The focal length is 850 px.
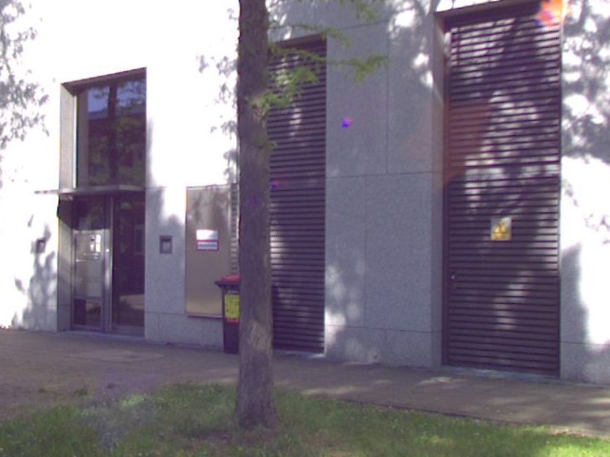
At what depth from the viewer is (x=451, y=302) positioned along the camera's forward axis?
10.7 m

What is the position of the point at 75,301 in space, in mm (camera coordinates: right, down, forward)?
(-4003, 1237, 14471)

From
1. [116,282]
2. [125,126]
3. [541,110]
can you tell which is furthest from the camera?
[125,126]

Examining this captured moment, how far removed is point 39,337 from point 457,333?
752cm

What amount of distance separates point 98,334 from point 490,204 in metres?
8.78

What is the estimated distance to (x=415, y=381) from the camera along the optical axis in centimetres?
1017

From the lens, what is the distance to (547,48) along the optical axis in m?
10.2

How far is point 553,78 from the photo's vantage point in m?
10.2

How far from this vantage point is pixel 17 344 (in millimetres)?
13649

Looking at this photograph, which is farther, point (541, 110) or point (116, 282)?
point (116, 282)

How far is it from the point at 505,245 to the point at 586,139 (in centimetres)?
147

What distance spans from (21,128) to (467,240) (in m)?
8.43

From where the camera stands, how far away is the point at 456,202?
1070 centimetres

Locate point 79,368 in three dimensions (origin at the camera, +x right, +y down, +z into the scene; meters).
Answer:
(-3.00, 1.81, 11.04)

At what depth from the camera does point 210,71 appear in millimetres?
12555

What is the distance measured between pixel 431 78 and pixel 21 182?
785 centimetres

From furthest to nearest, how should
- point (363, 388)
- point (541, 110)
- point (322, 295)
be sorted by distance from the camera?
point (322, 295) > point (541, 110) > point (363, 388)

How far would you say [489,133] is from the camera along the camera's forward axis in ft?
34.6

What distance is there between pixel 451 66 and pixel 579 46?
162cm

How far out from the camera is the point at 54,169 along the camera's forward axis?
1440 cm

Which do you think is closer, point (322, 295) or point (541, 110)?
point (541, 110)

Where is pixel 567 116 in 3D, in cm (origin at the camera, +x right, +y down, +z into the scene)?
(279, -117, 976)
